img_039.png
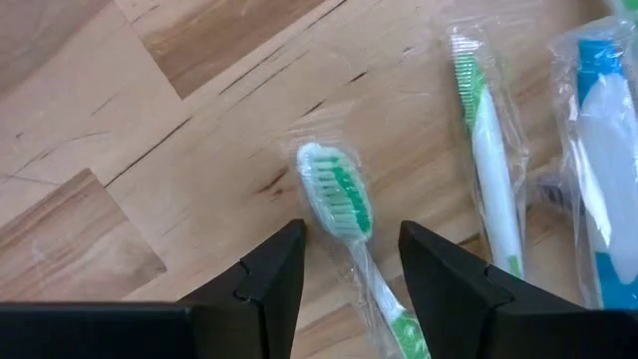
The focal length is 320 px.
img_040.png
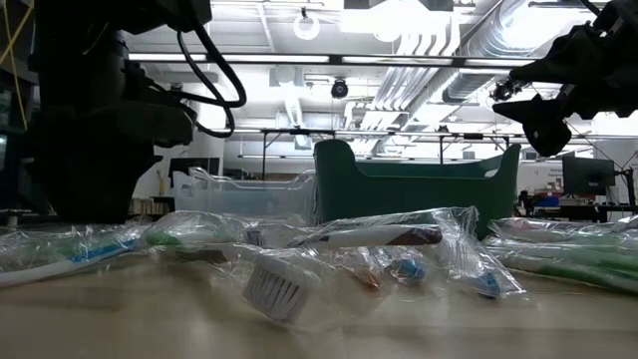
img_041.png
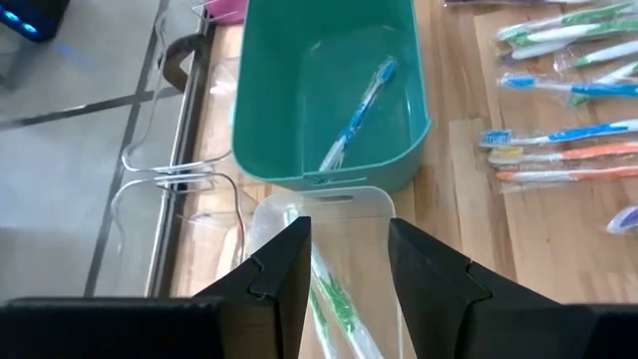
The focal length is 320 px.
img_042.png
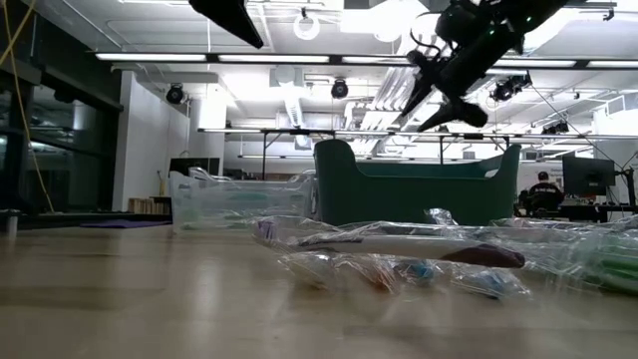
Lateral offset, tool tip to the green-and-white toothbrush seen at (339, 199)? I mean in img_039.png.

Left: 4mm

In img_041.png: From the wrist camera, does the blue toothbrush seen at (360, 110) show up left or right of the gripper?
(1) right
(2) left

(1)

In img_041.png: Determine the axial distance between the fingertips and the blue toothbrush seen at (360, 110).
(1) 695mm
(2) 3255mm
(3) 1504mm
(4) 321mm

(4)

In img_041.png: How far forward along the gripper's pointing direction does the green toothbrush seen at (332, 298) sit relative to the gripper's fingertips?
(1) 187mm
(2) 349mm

(1)

